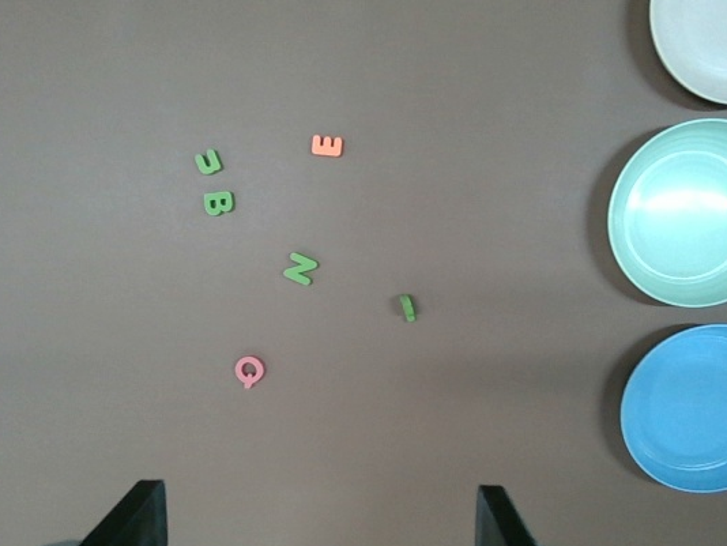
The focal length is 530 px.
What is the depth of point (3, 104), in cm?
58.7
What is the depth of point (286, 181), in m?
0.590
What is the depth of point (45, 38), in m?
0.575
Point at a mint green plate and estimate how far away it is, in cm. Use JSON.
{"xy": [697, 209], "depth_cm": 57.4}
